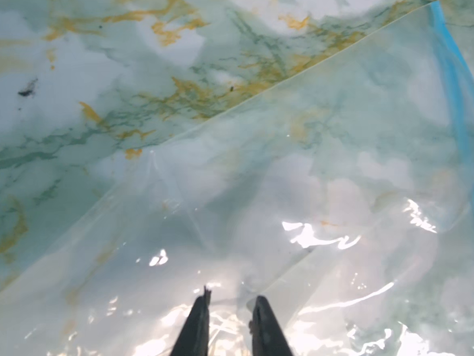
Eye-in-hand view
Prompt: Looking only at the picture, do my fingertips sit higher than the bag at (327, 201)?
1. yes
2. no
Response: 2

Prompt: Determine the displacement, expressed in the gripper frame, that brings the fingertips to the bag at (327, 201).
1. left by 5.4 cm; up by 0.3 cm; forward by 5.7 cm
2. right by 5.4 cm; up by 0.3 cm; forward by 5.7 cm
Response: 2

